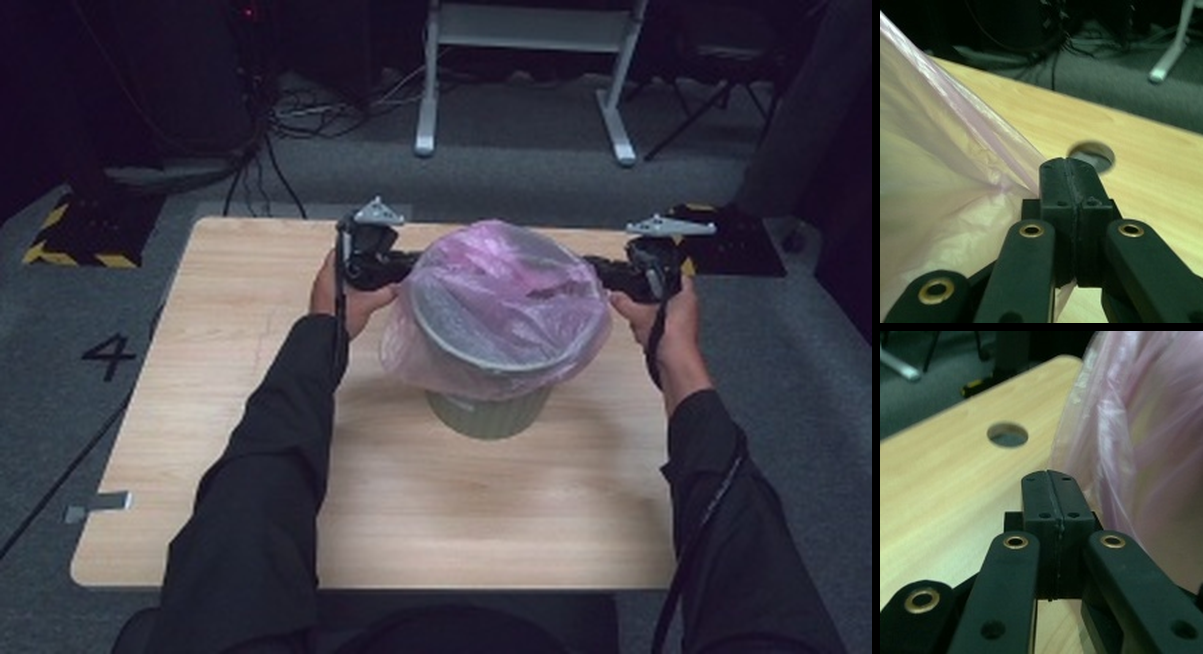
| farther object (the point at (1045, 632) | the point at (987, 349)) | point at (987, 349) |
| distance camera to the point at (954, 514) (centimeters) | 26 |
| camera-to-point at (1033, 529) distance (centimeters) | 9 |
